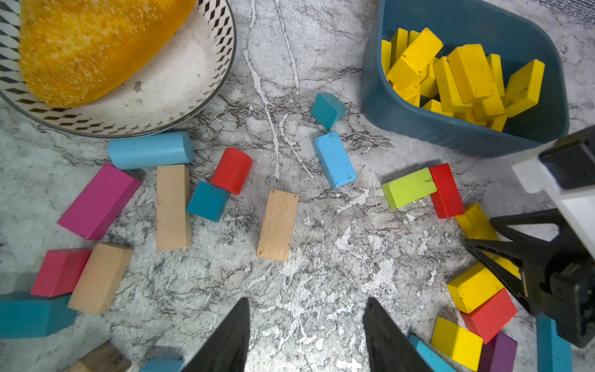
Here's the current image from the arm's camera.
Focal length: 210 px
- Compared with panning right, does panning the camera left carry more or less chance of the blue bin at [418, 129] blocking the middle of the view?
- less
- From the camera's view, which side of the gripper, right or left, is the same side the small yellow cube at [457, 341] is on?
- right
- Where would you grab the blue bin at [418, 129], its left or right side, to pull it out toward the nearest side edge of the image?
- right
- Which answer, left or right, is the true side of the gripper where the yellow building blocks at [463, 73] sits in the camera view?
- right
